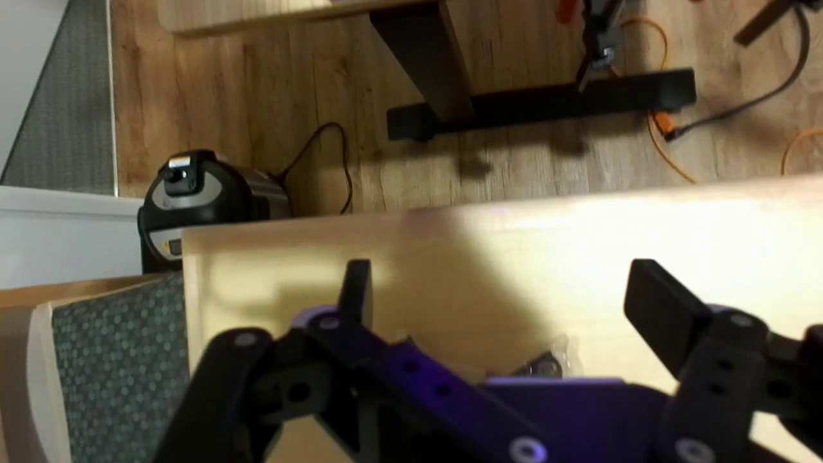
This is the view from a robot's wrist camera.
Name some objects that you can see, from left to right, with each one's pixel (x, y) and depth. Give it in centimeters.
1. gray doormat: [63, 141], 144.1 cm
2. gray doormat: [122, 357], 80.4 cm
3. wooden table: [420, 35], 55.7 cm
4. wooden table: [482, 290], 38.3 cm
5. clear plastic bag: [560, 360], 36.6 cm
6. black clamp: [600, 39], 41.2 cm
7. orange cable: [654, 120], 108.6 cm
8. black cable: [804, 26], 103.3 cm

